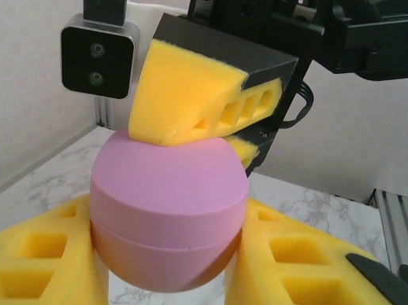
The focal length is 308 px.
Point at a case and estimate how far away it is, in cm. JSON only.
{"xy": [165, 202], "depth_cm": 6.2}
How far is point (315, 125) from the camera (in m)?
0.68
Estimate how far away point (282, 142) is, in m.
0.73
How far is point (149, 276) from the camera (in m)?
0.07
